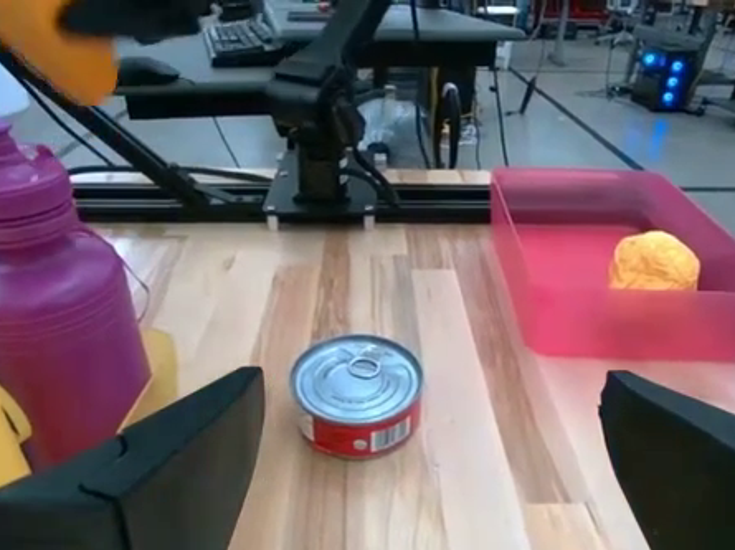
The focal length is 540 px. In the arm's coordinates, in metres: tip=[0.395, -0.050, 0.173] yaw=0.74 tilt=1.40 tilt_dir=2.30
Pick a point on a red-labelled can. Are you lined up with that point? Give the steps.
Red-labelled can: pixel (357, 372)
Going straight down, the gripper lands: below the image
Error right in the image: about -0.024 m
Error up in the image: about 0.192 m
Image right, in the arm's axes = (cos(yaw), sin(yaw)) = (cos(0.74), sin(0.74)) = (0.738, 0.674)
Image up, in the arm's axes = (-sin(yaw), cos(yaw)) = (-0.674, 0.738)
Move = error right * image right + error up * image up = -0.024 * (0.738, 0.674) + 0.192 * (-0.674, 0.738) = (-0.147, 0.126) m
Target = tip + move = (0.395, -0.050) + (-0.147, 0.126) = (0.248, 0.076) m
Distance to move = sqrt((-0.147)^2 + 0.126^2) = 0.194 m
Lined up (within 0.02 m)? 0.194 >= 0.02, so no
